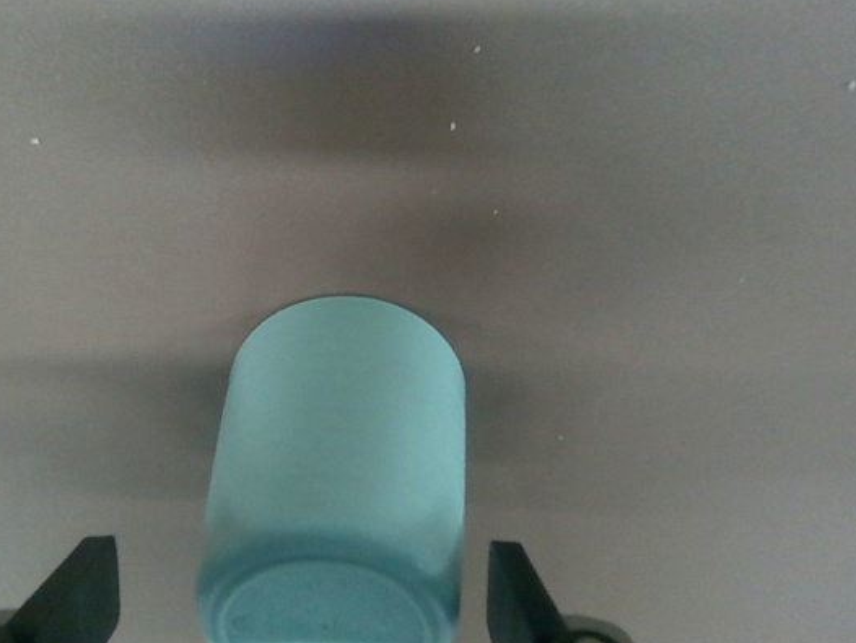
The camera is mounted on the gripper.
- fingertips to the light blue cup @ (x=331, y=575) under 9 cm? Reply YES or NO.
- YES.
